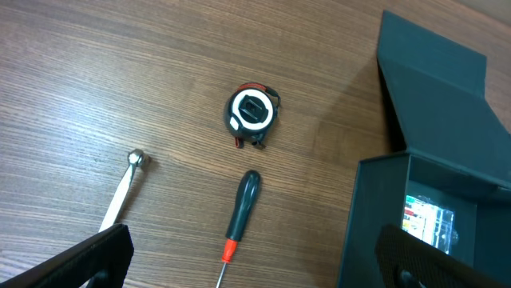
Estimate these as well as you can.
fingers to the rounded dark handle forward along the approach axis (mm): 159
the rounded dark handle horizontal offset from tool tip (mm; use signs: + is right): -6
